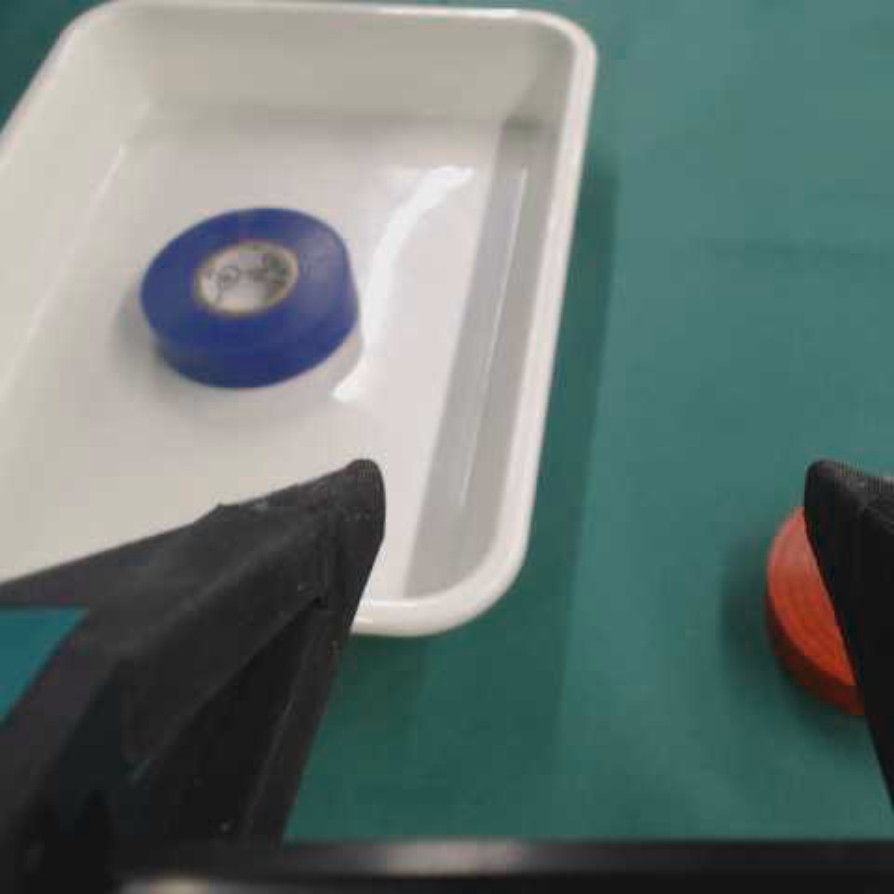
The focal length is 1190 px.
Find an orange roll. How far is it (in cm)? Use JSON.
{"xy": [805, 617], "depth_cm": 34.7}
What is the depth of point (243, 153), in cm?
50.4
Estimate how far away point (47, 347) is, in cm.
43.5
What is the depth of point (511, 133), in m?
0.510
